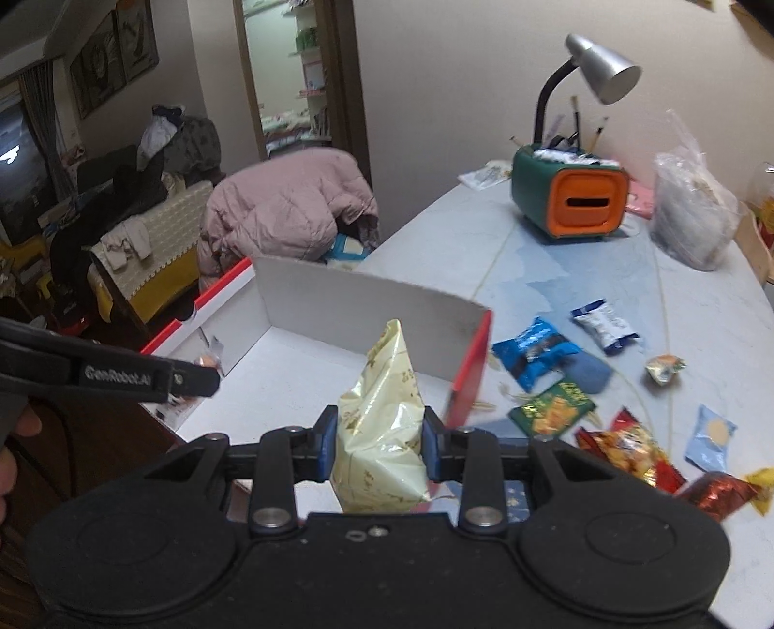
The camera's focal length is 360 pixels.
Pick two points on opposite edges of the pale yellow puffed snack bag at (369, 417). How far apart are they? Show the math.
Actual size ≈ 3.0 cm
Edges: (338, 419), (423, 414)
Size in pixels = √((423 - 338)² + (419 - 414)²) = 85 px
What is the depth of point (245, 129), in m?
1.75
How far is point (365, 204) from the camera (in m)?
1.07
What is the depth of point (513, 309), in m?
0.45
